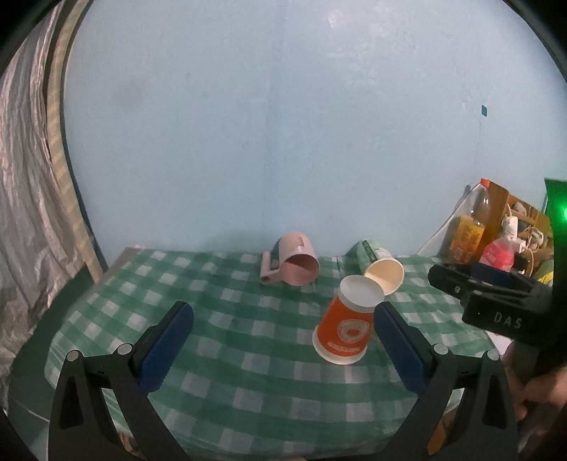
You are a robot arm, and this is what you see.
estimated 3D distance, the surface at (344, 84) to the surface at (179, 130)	33.4 centimetres.
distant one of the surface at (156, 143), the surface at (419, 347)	The surface at (156, 143).
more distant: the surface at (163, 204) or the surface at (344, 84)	The surface at (163, 204).
